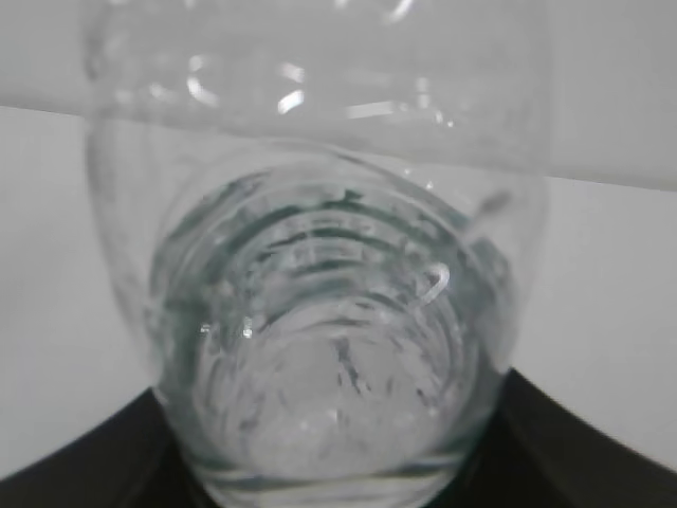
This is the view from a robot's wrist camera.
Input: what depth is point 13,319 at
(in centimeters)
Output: 32.4cm
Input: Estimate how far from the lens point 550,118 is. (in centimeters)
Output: 41.3cm
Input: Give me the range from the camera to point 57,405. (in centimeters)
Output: 27.5cm
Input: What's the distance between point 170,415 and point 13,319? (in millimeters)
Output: 299mm
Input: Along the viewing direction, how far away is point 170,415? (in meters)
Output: 0.083m
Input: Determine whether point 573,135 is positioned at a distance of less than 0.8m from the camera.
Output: yes
